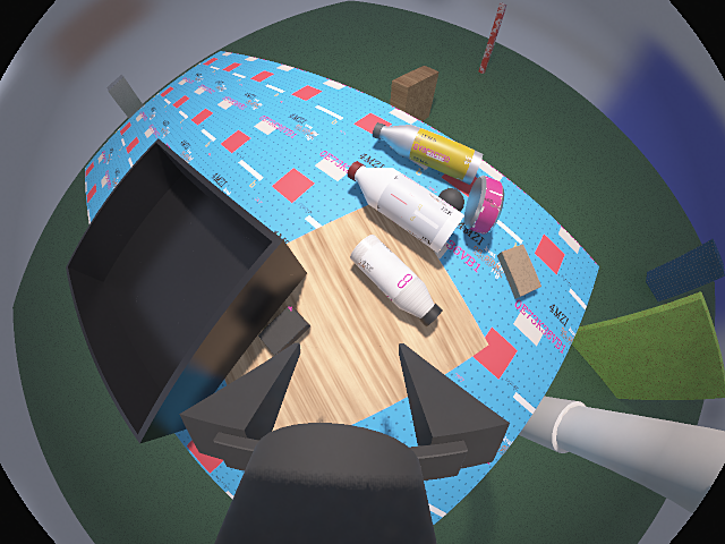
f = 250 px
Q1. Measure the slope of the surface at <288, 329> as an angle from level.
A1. 0°.

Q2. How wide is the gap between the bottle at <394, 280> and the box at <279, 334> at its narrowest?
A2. 4 inches.

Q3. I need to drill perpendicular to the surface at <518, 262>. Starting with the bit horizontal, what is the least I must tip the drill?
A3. 90°.

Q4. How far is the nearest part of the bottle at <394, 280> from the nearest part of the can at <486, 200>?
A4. 4 inches.

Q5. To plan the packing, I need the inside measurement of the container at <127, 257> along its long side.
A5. 14 inches.

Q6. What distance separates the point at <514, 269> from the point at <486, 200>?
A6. 5 inches.

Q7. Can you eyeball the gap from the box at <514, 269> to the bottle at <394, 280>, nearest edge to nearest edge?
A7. 5 inches.

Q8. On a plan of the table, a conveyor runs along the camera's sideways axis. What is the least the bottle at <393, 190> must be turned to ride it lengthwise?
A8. 39°.

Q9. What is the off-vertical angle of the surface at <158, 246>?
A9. 90°.

